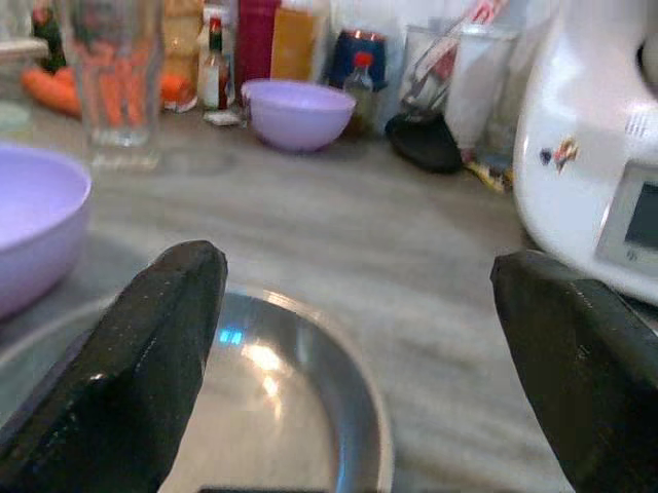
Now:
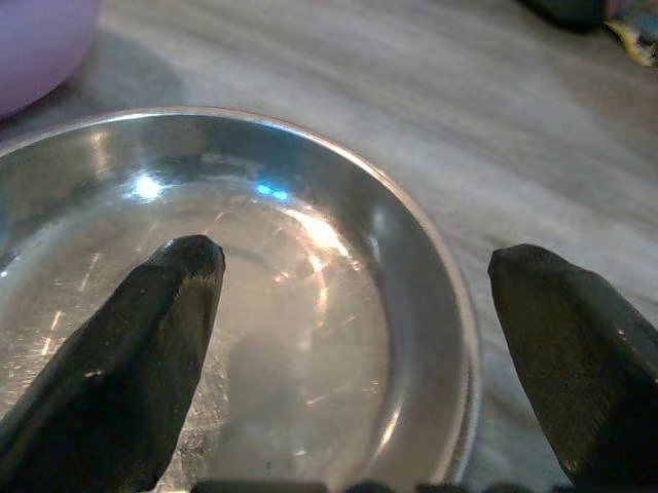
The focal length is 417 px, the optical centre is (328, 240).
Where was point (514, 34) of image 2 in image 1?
[401, 182]
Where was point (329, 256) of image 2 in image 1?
[278, 379]
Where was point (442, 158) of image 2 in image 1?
[357, 287]
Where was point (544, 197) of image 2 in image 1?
[437, 303]
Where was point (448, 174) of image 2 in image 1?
[363, 298]
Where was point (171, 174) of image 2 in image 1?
hidden
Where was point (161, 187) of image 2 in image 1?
hidden
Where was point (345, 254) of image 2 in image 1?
[290, 376]
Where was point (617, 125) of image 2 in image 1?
[486, 239]
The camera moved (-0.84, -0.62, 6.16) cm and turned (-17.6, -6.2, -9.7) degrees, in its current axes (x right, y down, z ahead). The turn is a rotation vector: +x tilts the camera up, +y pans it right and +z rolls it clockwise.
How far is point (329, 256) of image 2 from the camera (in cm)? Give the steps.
Same point in image 1: (278, 379)
Lens distortion: small
Corrected for the turn = (278, 379) rotated by (17.6, 6.2, 9.7) degrees = (314, 240)
Parallax in y = 240 − 256 = -16 px
Pixels from centre = 240 − 240 = 0 px
Depth = (focal length × move down − pixels from centre × move ahead) ÷ parallax = (417 × (-0.62) − 0 × 6.16) ÷ (-16) = (-258.54 − 0) ÷ (-16) = -258.54 ÷ (-16) = 16.2 cm
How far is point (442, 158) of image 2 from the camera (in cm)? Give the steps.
Same point in image 1: (357, 287)
Lens distortion: small
Corrected for the turn = (357, 287) rotated by (17.6, 6.2, 9.7) degrees = (406, 166)
Parallax in x = 406 − 442 = -36 px
Pixels from centre = 406 − 328 = 78 px
Depth = (focal length × move right − pixels from centre × move ahead) ÷ parallax = (417 × (-0.84) − 78 × 6.16) ÷ (-36) = (-350.28 − 480.48) ÷ (-36) = -830.76 ÷ (-36) = 23.1 cm
